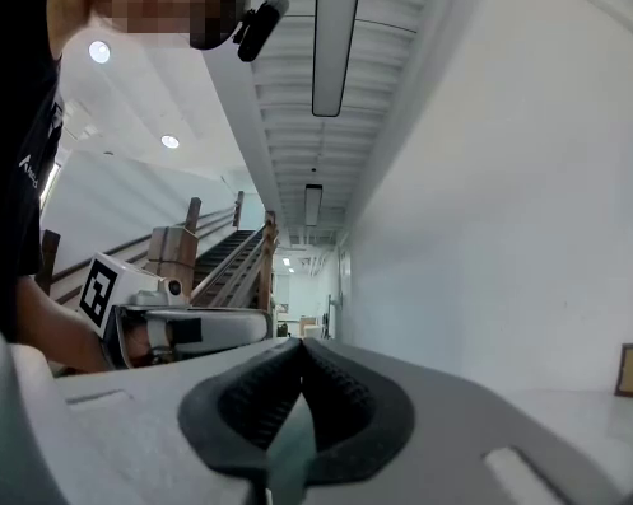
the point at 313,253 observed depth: 4.41 m
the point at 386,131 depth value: 1.63 m
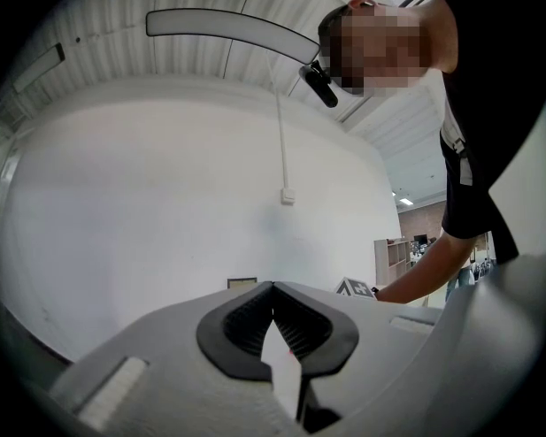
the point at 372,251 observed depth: 1.17 m
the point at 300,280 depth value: 0.79 m
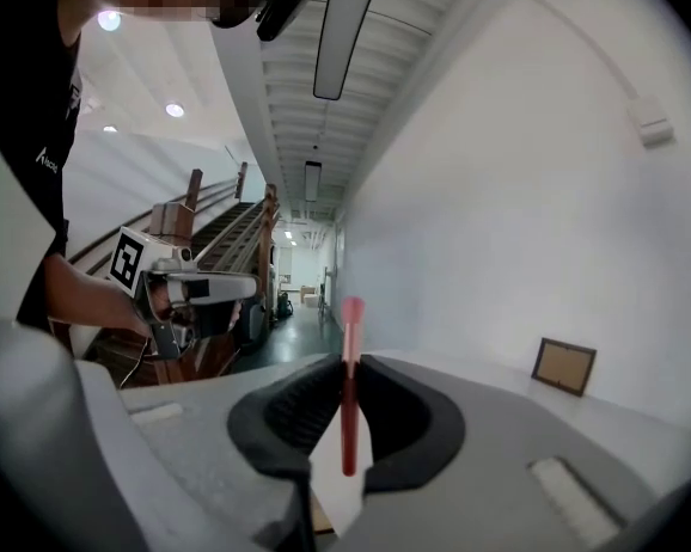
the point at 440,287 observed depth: 0.80 m
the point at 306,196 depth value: 3.24 m
